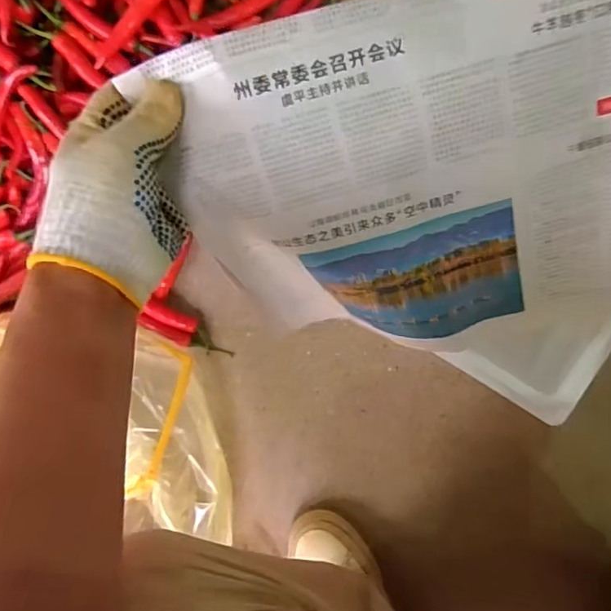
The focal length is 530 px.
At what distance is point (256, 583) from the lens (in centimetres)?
36.9

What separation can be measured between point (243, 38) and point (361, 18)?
0.076m

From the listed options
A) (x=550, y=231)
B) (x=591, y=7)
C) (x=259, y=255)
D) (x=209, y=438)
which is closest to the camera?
(x=591, y=7)

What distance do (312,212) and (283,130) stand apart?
0.057m

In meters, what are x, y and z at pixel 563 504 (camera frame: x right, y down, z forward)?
(0.302, 0.234, 0.581)

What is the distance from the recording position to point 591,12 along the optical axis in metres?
0.325

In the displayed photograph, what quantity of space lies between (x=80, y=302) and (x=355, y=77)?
214 mm

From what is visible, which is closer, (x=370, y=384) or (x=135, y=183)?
(x=135, y=183)

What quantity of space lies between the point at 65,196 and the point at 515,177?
0.286m

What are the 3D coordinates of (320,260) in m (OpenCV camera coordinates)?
(0.013, -0.033, 0.402)

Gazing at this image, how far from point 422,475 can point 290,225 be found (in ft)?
1.267

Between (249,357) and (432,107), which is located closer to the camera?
(432,107)

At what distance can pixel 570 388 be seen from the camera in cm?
44.5

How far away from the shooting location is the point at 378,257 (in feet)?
1.290

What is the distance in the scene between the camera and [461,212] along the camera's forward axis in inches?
14.87

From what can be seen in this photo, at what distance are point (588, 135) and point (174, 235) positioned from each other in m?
0.299

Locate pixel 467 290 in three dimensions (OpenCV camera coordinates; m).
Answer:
(0.129, -0.012, 0.409)

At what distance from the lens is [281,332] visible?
20.71 inches

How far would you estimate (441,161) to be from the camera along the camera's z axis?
1.180 ft

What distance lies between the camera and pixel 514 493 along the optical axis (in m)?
0.596

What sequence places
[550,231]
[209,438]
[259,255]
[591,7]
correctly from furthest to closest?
[209,438]
[259,255]
[550,231]
[591,7]

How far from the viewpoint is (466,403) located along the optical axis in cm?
60.4

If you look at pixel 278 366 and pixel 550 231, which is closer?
pixel 550 231
